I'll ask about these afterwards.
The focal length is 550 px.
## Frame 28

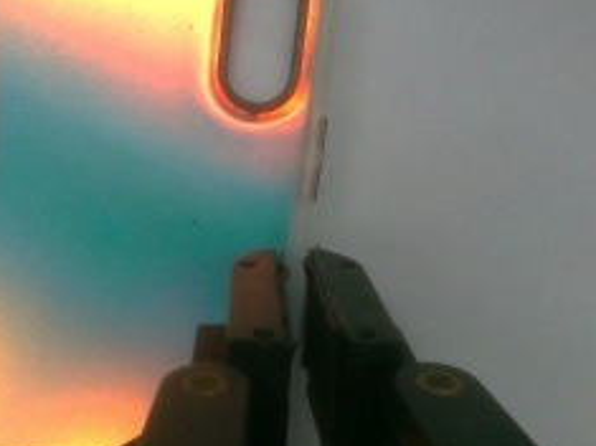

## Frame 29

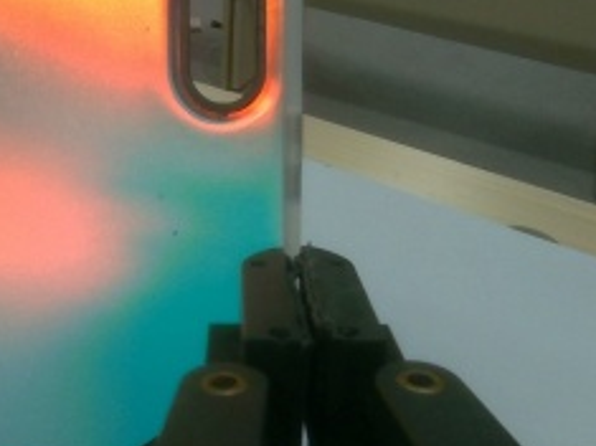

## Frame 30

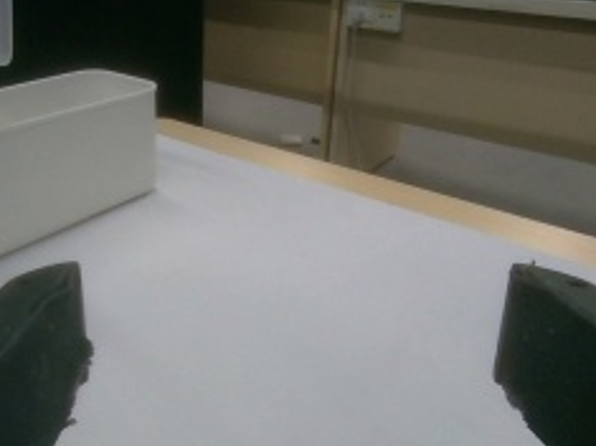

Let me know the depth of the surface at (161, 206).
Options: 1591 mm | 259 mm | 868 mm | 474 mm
474 mm
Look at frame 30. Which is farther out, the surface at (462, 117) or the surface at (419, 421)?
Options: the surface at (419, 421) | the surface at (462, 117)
the surface at (462, 117)
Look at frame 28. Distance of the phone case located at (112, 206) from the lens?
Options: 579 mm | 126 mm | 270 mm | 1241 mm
126 mm
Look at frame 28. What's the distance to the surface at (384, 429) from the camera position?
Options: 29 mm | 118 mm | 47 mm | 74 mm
74 mm
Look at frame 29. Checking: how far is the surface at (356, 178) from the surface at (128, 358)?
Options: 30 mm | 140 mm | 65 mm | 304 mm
304 mm
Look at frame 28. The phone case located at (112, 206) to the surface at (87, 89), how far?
27 mm.
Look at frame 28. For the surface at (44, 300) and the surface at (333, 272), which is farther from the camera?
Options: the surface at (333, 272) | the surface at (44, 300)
the surface at (44, 300)
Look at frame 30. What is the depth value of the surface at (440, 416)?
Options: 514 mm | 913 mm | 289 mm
289 mm
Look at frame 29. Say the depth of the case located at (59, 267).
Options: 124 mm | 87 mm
124 mm
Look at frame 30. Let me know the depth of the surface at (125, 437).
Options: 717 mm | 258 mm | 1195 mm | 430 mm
258 mm
